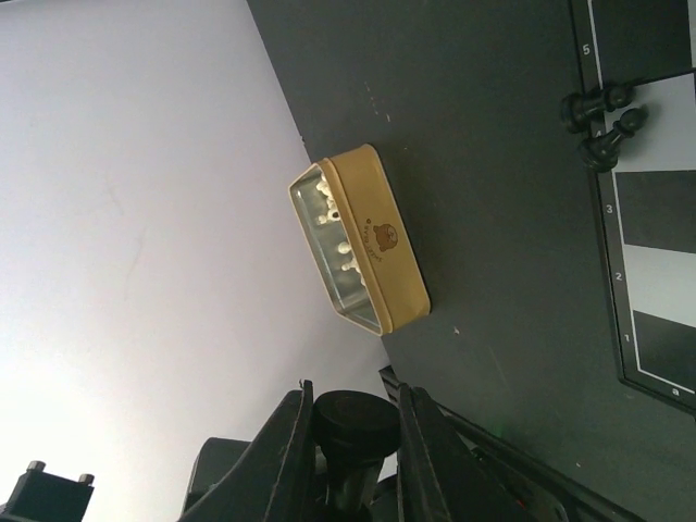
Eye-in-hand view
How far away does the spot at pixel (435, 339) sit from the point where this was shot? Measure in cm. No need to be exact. 45 centimetres
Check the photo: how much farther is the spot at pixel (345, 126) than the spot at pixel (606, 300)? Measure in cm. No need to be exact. 25 centimetres
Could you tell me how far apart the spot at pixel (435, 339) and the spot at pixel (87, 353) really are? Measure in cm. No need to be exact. 49 centimetres
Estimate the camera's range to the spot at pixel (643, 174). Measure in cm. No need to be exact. 16 centimetres
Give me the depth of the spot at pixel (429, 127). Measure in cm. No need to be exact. 31 centimetres
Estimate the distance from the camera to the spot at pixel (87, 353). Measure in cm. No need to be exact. 60 centimetres
